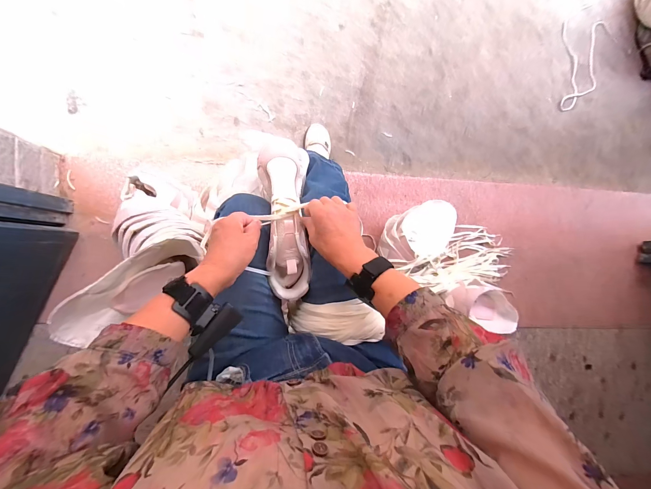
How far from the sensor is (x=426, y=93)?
98.3 cm

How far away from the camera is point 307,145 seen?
2.770 ft

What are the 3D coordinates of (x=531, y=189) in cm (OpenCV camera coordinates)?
(75.5, -20.1, 100.3)

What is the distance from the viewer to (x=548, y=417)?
214 millimetres

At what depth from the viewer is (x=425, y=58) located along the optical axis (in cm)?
100.0

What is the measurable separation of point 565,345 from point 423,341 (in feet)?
3.613

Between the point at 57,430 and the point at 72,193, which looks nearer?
the point at 57,430

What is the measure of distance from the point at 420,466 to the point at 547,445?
111mm

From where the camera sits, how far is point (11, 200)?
2.039ft

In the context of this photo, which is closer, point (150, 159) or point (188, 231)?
point (188, 231)

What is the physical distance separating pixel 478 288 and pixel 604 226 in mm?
641

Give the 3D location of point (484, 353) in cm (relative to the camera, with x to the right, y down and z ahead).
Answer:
(14.6, 10.1, 25.2)

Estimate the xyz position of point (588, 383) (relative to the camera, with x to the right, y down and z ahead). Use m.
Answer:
(0.998, 0.525, 1.040)

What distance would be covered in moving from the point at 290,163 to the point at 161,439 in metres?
0.366

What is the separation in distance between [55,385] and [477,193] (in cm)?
110.8

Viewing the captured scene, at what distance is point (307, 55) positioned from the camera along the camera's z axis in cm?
94.5

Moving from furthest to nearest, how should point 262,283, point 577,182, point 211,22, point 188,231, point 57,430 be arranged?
point 577,182
point 211,22
point 188,231
point 262,283
point 57,430

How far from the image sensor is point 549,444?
207 mm

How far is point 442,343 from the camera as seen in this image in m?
0.269

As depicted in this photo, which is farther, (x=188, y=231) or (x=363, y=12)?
(x=363, y=12)

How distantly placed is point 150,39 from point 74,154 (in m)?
0.447

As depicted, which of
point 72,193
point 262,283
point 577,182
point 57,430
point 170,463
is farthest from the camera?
point 577,182

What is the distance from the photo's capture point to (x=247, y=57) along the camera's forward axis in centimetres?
92.1
